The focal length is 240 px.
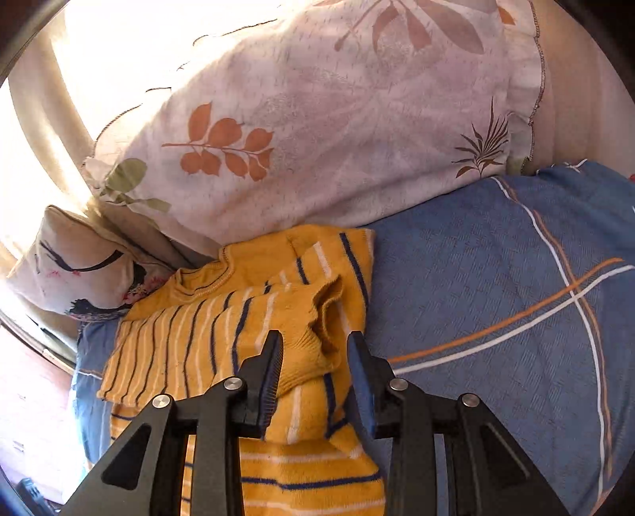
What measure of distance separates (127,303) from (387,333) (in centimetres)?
41.8

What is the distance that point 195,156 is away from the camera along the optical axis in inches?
6.45

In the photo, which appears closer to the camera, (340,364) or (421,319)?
(340,364)

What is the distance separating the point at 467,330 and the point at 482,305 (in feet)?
0.07

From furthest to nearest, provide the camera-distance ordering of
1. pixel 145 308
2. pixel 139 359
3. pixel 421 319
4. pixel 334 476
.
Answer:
pixel 145 308 → pixel 139 359 → pixel 421 319 → pixel 334 476

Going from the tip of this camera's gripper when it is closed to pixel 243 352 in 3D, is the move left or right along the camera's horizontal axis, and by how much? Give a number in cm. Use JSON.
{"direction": "left", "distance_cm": 5.1}

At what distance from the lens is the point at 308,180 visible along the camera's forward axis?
19.5 centimetres

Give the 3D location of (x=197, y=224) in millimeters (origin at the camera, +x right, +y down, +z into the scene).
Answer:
(-127, -53, 243)

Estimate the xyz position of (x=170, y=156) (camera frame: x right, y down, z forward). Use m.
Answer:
(-0.120, -0.097, 0.161)

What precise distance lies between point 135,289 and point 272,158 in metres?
0.33

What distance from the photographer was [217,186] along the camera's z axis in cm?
19.1

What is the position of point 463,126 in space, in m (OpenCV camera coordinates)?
(0.124, -0.122, 0.147)

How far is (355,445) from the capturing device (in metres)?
0.12

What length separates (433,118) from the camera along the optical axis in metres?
0.14

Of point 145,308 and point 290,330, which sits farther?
point 145,308

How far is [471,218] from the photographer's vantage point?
0.601 ft

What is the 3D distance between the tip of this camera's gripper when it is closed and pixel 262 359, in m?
0.04

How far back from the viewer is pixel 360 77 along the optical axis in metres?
0.12

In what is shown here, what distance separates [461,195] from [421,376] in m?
0.17

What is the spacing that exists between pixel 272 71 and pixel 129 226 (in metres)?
0.31

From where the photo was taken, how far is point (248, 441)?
0.15m

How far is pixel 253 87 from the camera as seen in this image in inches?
4.97

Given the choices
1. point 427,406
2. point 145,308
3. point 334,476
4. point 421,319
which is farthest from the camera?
point 145,308

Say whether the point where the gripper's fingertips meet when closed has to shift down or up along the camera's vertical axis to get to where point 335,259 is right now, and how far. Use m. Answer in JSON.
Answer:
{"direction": "up", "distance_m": 0.046}

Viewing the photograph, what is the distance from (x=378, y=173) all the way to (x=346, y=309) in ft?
0.38

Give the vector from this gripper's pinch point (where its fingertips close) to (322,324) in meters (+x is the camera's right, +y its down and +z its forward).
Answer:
(0.004, -0.005, 0.017)

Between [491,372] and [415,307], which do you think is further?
[415,307]
